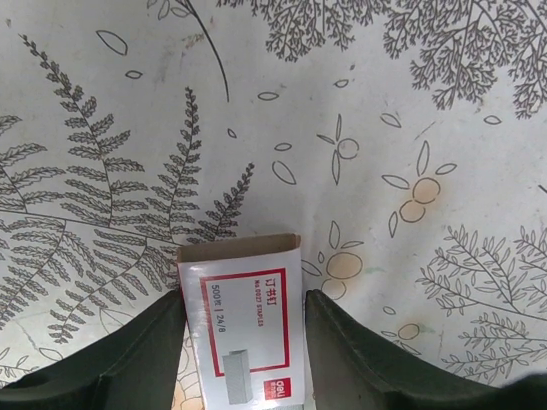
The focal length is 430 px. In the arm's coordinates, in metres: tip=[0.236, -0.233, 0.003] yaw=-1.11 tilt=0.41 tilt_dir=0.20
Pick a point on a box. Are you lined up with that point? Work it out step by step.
Box: pixel (239, 274)
Where the gripper would land: (245, 298)
Gap right in the image ~ -0.002 m
Gap up in the image ~ 0.013 m
Image right, in the arm's axes = (cos(yaw), sin(yaw)) = (cos(-1.11), sin(-1.11)) = (0.445, -0.896)
Image up, in the arm's axes = (-sin(yaw), cos(yaw)) = (0.896, 0.445)
Move = gap right * image right + gap up * image up = -0.002 * (0.445, -0.896) + 0.013 * (0.896, 0.445) = (0.011, 0.008) m
Goal = tip + move = (0.236, -0.233) + (0.011, 0.008) = (0.247, -0.225) m
Length of the move = sqrt(0.011**2 + 0.008**2) = 0.014 m
Lined up (within 0.02 m)? 0.014 < 0.02, so yes
